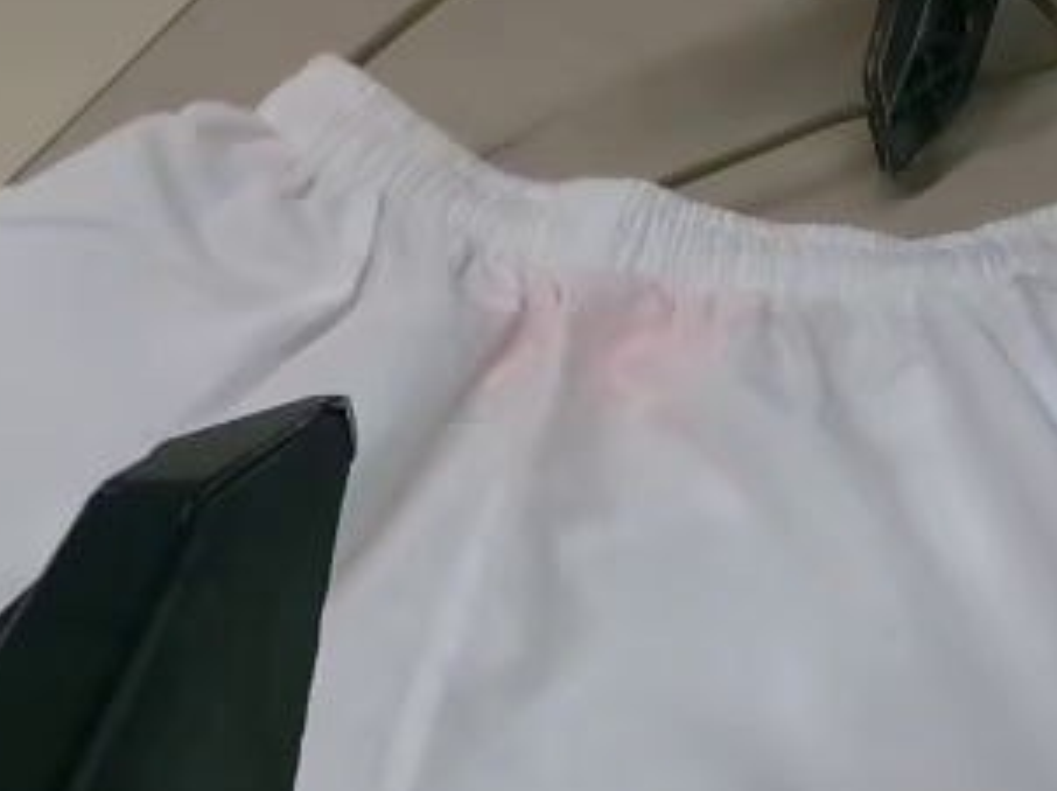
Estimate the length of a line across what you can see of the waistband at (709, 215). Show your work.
Actual size ≈ 22.2 cm
Edges: (283, 136), (1050, 279)
Size in pixels = √((1050 − 283)² + (279 − 136)²) = 780 px
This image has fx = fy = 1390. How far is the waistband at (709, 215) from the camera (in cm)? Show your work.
Distance = focal length × actual size / size in pixels = 1390 × 22.2 / 780 = 39.6 cm
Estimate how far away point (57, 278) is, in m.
0.361
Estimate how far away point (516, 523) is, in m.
0.313
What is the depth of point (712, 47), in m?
0.482
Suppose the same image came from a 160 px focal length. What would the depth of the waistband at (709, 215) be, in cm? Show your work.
Distance = focal length × actual size / size in pixels = 160 × 22.2 / 780 = 4.6 cm
